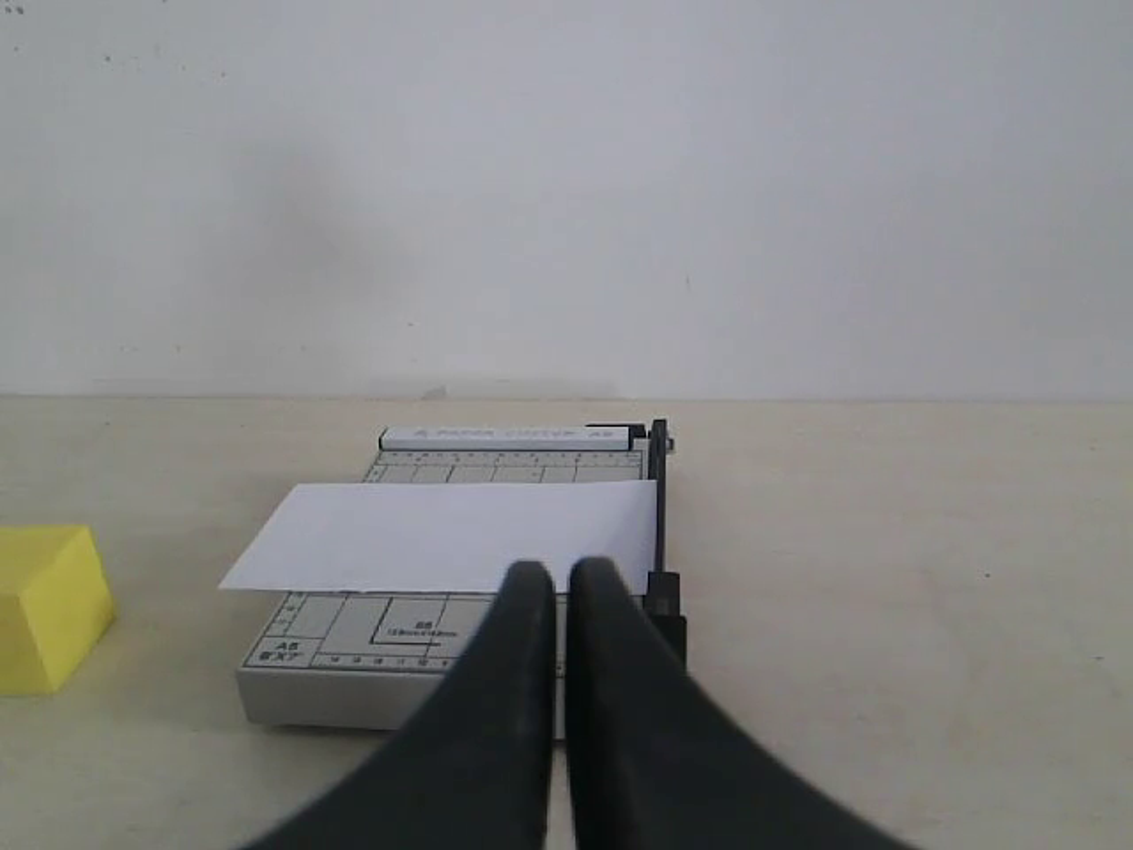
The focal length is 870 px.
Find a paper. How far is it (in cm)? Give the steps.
Location: (411, 539)
Endpoints: (257, 536), (654, 536)
Apparent size = 654 - 257 = 397 px
Physical size ≈ 21.8 cm
Distance = focal length * physical size / apparent size = 870 * 21.8 / 397 = 47.8 cm
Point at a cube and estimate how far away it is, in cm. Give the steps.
Location: (57, 606)
Endpoints: (57, 526), (57, 689)
Apparent size = 689 - 526 = 163 px
Physical size ≈ 8.0 cm
Distance = focal length * physical size / apparent size = 870 * 8.0 / 163 = 42.7 cm
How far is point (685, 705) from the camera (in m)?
0.08
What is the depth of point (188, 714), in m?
0.41
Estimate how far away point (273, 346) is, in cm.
72.2
